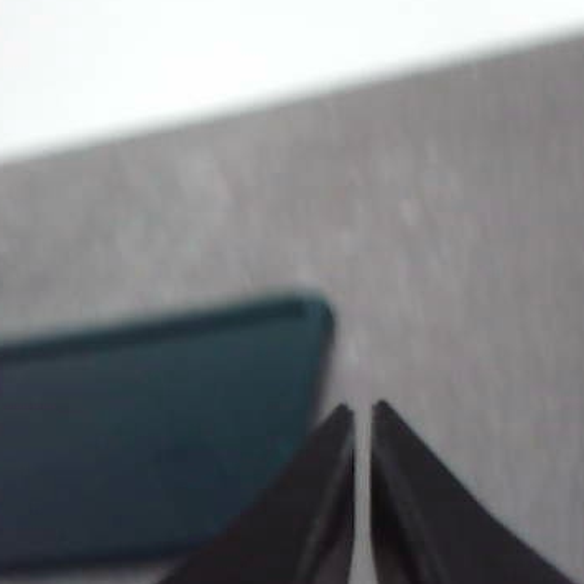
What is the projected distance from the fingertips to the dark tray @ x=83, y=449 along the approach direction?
Something like 20.1 centimeters.

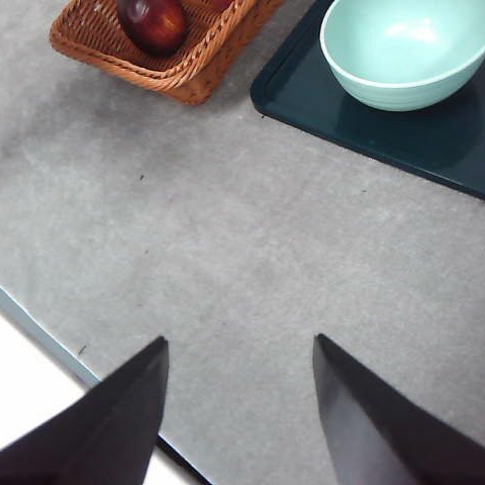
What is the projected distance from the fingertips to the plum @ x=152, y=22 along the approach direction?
Something like 36.2 centimeters.

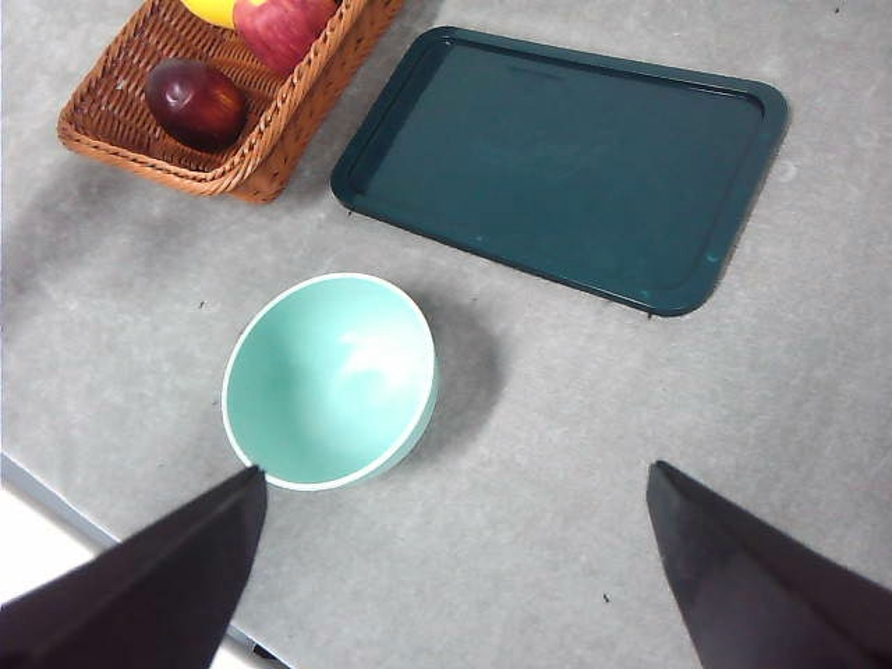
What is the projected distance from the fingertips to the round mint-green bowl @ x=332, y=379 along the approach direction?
Something like 24.9 centimeters.

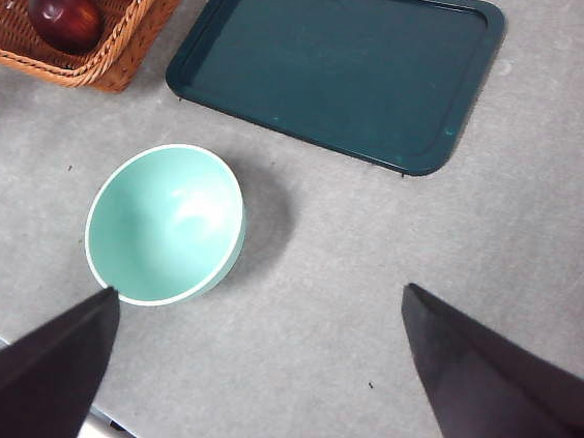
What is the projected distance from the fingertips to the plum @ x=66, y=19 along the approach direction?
Something like 37.4 centimeters.

